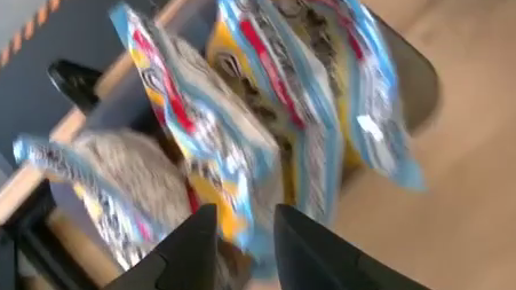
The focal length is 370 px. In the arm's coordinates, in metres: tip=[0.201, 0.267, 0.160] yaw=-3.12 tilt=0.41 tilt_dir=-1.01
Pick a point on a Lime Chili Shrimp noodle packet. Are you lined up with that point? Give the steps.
Lime Chili Shrimp noodle packet: pixel (228, 145)
Spot straight below the gripper: (261, 208)
Offset right in the picture ≈ -0.013 m
Offset up in the picture ≈ 0.023 m
Picture right, in the arm's axes = (cos(yaw), sin(yaw)) = (cos(-3.12), sin(-3.12)) = (-1.000, -0.022)
Picture up, in the arm's axes = (-sin(yaw), cos(yaw)) = (0.022, -1.000)
Move = offset right * picture right + offset up * picture up = -0.013 * (-1.000, -0.022) + 0.023 * (0.022, -1.000) = (0.014, -0.023) m
Target = tip + move = (0.201, 0.267) + (0.014, -0.023) = (0.215, 0.244) m
Length of the move = sqrt(0.014^2 + (-0.023)^2) = 0.027 m
Lined up (within 0.02 m)? 0.027 >= 0.02, so no
